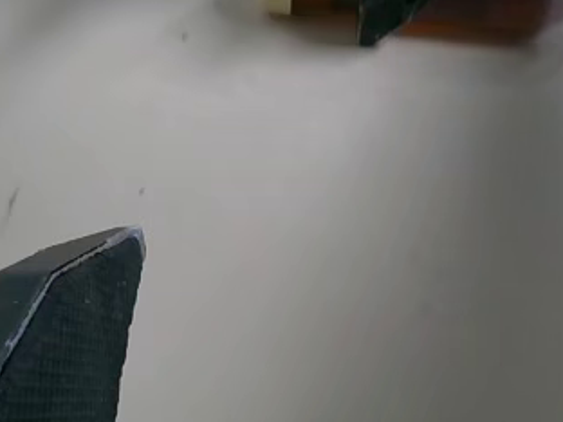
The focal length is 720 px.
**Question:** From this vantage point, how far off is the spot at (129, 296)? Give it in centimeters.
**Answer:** 9.7 cm

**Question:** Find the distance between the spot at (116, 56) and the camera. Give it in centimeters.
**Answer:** 22.2 cm

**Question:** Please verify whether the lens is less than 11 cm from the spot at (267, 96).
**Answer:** No

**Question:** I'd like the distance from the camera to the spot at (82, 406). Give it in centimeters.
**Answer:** 7.9 cm

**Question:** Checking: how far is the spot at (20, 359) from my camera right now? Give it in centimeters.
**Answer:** 6.7 cm

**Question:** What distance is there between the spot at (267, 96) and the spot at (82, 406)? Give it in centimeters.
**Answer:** 14.5 cm

